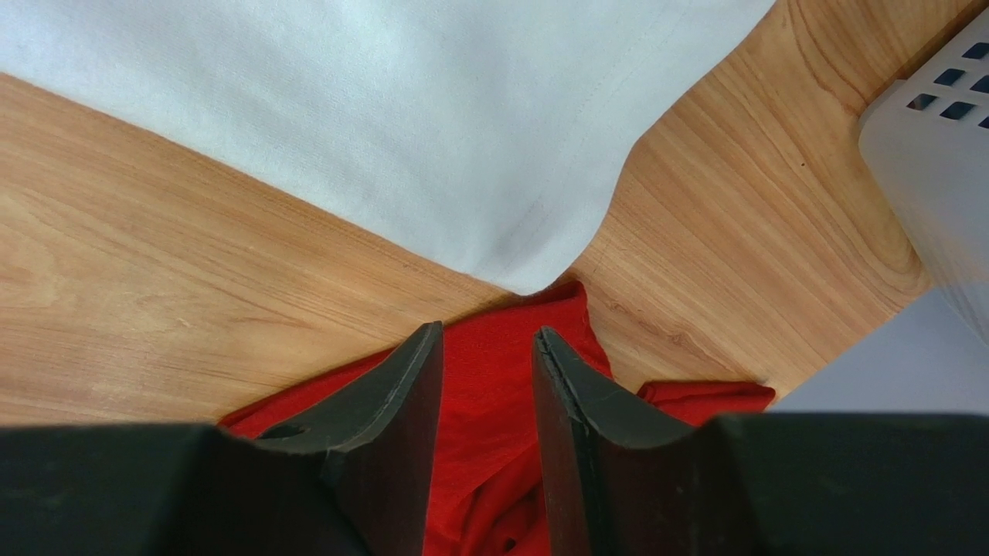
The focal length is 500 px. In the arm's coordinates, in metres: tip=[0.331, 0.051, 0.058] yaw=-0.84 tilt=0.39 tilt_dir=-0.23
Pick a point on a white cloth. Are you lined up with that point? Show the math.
White cloth: pixel (444, 116)
Spot straight below the gripper: (456, 271)
Error right in the image: about 0.000 m
Error up in the image: about 0.054 m
Image right, in the arm's axes = (cos(yaw), sin(yaw)) = (cos(-0.84), sin(-0.84)) = (0.667, -0.745)
Image up, in the arm's axes = (-sin(yaw), cos(yaw)) = (0.745, 0.667)
Move = error right * image right + error up * image up = 0.000 * (0.667, -0.745) + 0.054 * (0.745, 0.667) = (0.040, 0.036) m
Goal = tip + move = (0.331, 0.051) + (0.040, 0.036) = (0.371, 0.087) m
Distance to move = sqrt(0.040^2 + 0.036^2) = 0.054 m
Lined up (within 0.02 m)? 0.054 >= 0.02, so no
